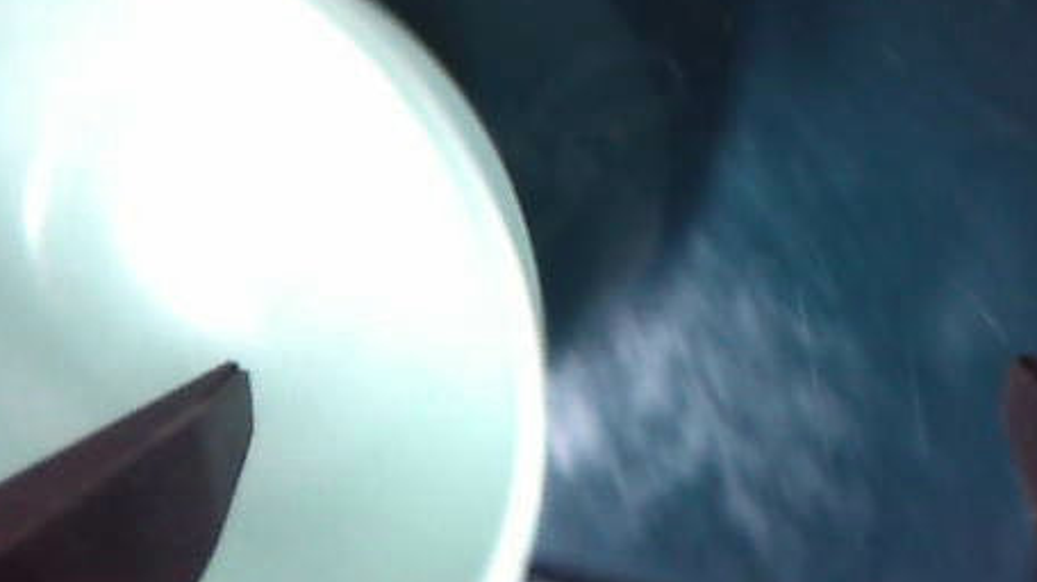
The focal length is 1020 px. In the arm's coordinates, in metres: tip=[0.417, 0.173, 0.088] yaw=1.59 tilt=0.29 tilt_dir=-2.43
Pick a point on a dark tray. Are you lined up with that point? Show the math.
Dark tray: pixel (874, 30)
Where the gripper would land: (687, 280)
Offset right in the image ≈ 0.029 m
Offset up in the image ≈ 0.042 m
Image right, in the arm's axes = (cos(yaw), sin(yaw)) = (cos(1.59), sin(1.59)) = (-0.019, 1.000)
Image up, in the arm's axes = (-sin(yaw), cos(yaw)) = (-1.000, -0.019)
Move = offset right × image right + offset up × image up = 0.029 × (-0.019, 1.000) + 0.042 × (-1.000, -0.019) = (-0.043, 0.028) m
Goal = tip + move = (0.417, 0.173) + (-0.043, 0.028) = (0.374, 0.201) m
Distance to move = √((-0.043)² + 0.028²) = 0.051 m
Lined up (within 0.02 m)? 0.051 ≥ 0.02, so no
